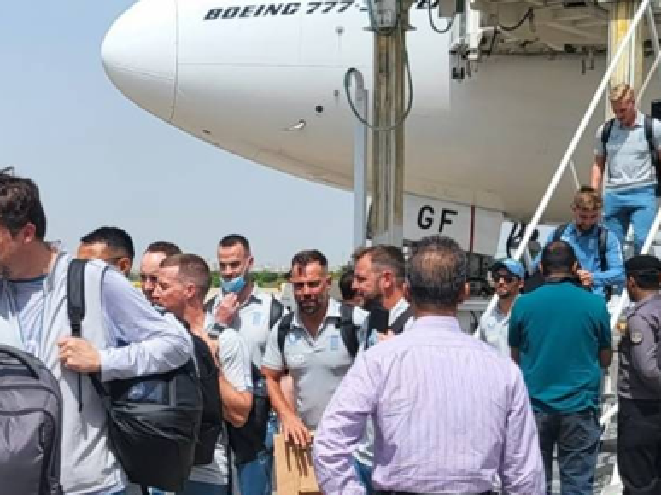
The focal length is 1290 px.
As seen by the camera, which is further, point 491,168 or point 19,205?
point 491,168

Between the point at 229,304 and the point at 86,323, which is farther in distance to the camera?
the point at 229,304

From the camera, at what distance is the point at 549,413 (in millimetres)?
6492

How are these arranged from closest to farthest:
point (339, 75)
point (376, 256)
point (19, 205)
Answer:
point (19, 205) → point (376, 256) → point (339, 75)

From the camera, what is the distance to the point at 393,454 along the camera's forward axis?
3738 millimetres

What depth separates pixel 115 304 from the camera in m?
3.85

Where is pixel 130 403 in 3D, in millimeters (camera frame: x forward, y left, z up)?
(3824, 593, -464)

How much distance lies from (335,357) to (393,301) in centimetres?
36

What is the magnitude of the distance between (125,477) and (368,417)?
0.77 m

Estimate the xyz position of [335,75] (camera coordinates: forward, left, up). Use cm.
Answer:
(1271, -5, 169)

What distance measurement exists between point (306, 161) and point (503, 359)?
995 centimetres

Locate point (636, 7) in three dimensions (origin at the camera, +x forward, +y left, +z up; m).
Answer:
(10.28, -2.40, 1.89)

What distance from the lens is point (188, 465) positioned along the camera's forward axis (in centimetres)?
401

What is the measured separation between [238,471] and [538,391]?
1527mm

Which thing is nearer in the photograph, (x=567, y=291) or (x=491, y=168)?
(x=567, y=291)

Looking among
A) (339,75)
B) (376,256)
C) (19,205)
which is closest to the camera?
(19,205)

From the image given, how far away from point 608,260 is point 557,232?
0.46 metres

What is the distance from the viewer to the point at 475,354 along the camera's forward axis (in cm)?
381

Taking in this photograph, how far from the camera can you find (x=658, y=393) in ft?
21.4

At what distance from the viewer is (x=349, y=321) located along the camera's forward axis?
5.85 metres

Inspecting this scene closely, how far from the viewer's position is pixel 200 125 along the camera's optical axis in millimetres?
13358

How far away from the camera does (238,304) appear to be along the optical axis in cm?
628

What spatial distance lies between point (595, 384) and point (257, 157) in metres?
7.78
